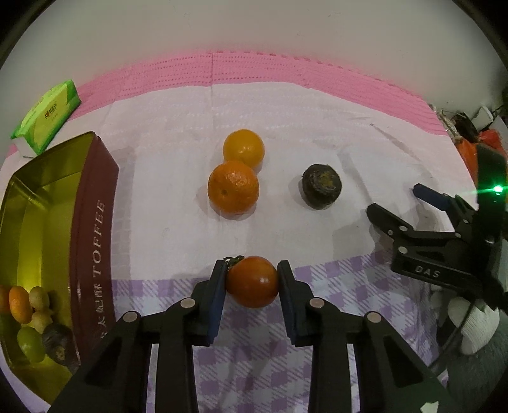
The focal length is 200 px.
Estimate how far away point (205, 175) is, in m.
0.164
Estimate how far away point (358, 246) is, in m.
0.153
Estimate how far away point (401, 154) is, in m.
0.209
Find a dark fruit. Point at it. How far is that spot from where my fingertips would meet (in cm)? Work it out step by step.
Where the fingertips would meet: at (252, 267), depth: about 13.1 cm
Dark fruit: at (321, 185), depth: about 14.9 cm
Ahead = object depth - fingertip depth = 14.9 - 13.1 = 1.8 cm
Right of the fingertips: about 5.6 cm
Down from the fingertips: about -5.9 cm
Total distance = sqrt(ahead^2 + right^2 + down^2) = sqrt(1.8^2 + 5.6^2 + (-5.9)^2) = 8.3 cm
